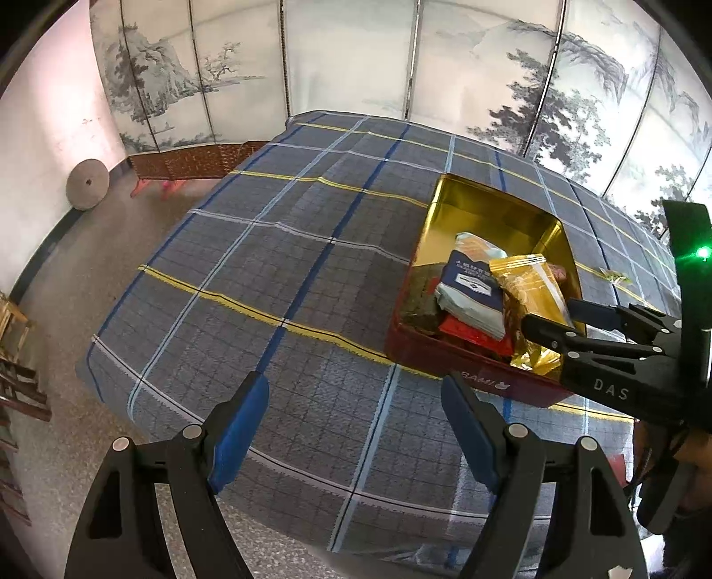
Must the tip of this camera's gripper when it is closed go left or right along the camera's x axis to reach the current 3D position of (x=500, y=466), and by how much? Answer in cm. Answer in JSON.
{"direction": "right", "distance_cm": 4.1}

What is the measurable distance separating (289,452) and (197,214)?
32.3 cm

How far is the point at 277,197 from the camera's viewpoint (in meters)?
0.337

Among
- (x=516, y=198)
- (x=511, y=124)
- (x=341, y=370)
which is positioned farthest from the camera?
(x=511, y=124)

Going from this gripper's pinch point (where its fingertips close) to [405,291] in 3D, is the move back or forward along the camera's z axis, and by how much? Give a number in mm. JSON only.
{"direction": "forward", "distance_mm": 67}

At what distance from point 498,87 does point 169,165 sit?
185.8 cm

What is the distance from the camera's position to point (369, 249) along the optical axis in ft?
0.936

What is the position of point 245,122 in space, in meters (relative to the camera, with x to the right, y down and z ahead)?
(-0.522, -0.865, 1.031)

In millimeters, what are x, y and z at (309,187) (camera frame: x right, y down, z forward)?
(-62, -159, 352)

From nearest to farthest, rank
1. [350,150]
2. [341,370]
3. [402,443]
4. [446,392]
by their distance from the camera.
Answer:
1. [446,392]
2. [402,443]
3. [341,370]
4. [350,150]

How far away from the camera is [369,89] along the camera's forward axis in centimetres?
82.7

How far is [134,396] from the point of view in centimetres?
17.9

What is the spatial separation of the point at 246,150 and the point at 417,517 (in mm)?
1519

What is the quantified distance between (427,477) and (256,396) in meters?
0.143

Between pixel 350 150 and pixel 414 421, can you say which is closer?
pixel 414 421

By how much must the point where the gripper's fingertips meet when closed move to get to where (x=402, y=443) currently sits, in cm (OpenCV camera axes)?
(3.5, 6.7, 4.8)

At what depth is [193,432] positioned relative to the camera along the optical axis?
0.067m

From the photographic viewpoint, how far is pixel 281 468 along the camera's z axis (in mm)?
163

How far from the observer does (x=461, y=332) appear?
0.186 metres

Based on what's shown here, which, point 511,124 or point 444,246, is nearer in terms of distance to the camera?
point 444,246

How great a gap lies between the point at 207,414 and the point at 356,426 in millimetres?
119

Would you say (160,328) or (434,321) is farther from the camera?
(160,328)

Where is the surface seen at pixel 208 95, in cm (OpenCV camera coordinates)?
(-71.6, -101.0, 90.5)

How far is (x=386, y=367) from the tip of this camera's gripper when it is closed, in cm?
9.0

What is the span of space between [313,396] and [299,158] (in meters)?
0.376

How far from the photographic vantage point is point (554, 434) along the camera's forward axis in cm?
17.6

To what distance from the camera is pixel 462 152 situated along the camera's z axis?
17.94 inches
